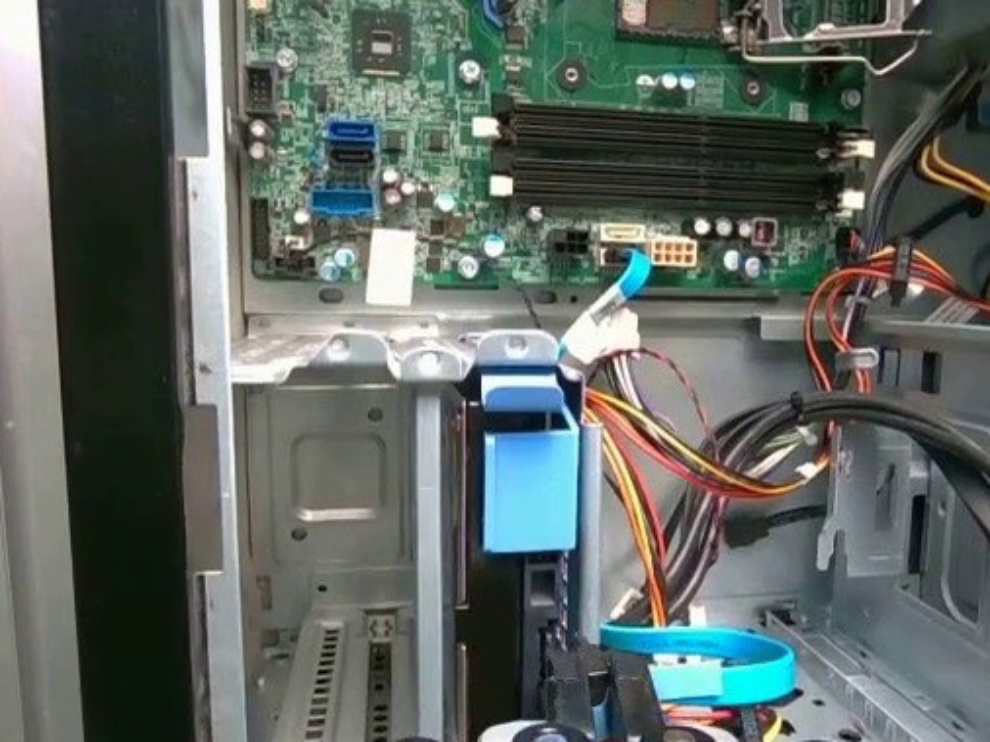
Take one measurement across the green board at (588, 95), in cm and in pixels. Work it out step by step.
Actual span ~ 23.0 cm
Opposite edges: (272, 95), (857, 95)
Span in the image = 857 - 272 = 585 px
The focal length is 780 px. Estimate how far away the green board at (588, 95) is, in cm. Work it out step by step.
Distance from the camera = focal length * actual span / span in the image = 780 * 23.0 / 585 = 30.7 cm
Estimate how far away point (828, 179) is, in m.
0.309
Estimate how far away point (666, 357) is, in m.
0.326
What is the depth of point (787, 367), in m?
0.341
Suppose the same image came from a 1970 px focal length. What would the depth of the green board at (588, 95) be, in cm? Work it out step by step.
Distance from the camera = focal length * actual span / span in the image = 1970 * 23.0 / 585 = 77.5 cm
